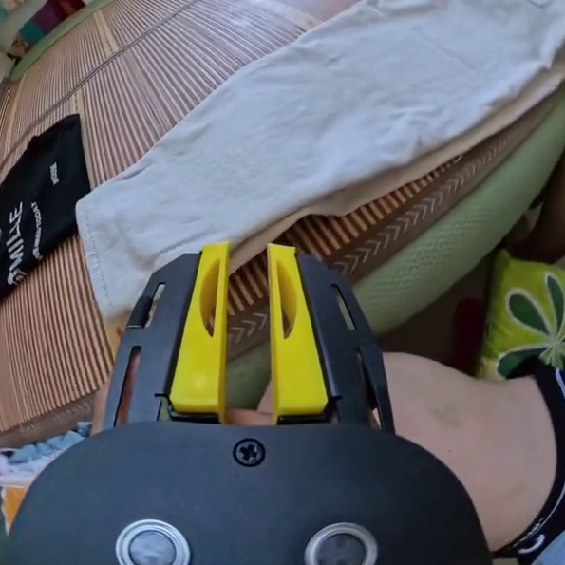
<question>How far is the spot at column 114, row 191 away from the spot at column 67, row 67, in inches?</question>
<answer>29.7 inches.</answer>
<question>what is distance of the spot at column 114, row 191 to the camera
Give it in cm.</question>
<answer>30.3 centimetres.</answer>
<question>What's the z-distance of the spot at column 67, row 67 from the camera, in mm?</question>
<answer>497 millimetres.</answer>
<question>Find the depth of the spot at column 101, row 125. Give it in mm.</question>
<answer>384 millimetres.</answer>
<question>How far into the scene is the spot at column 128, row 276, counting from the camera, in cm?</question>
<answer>27.7 centimetres.</answer>
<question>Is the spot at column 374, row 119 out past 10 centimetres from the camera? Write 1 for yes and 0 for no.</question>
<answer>1</answer>
